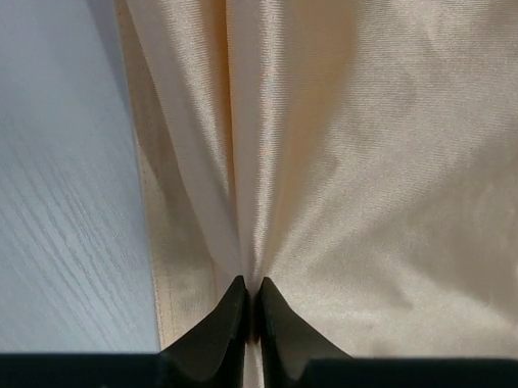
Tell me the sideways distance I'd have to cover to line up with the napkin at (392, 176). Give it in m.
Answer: Right: 0.061m.
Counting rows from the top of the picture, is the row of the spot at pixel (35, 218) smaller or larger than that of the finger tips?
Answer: Smaller.
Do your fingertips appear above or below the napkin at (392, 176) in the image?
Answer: Below.
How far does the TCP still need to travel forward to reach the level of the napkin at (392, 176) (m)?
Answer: Roughly 0.050m.
